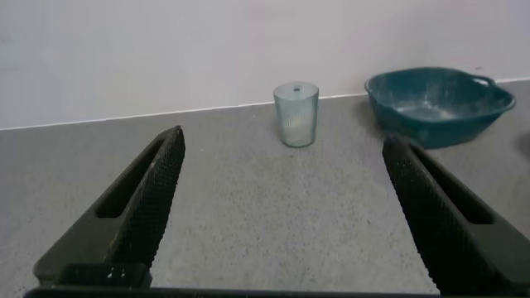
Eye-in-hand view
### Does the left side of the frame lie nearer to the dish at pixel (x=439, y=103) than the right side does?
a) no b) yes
a) no

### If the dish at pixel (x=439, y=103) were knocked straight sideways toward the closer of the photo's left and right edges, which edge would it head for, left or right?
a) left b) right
b) right

